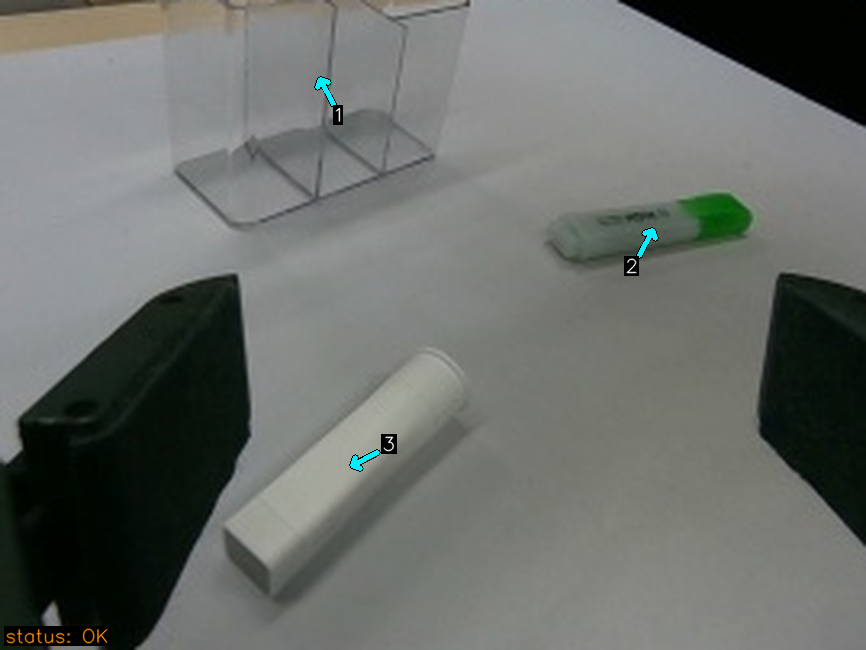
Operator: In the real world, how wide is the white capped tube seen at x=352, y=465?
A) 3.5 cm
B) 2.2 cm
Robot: B
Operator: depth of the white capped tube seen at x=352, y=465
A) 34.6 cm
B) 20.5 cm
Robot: B
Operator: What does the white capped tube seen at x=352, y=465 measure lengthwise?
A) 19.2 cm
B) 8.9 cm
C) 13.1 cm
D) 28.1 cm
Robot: B
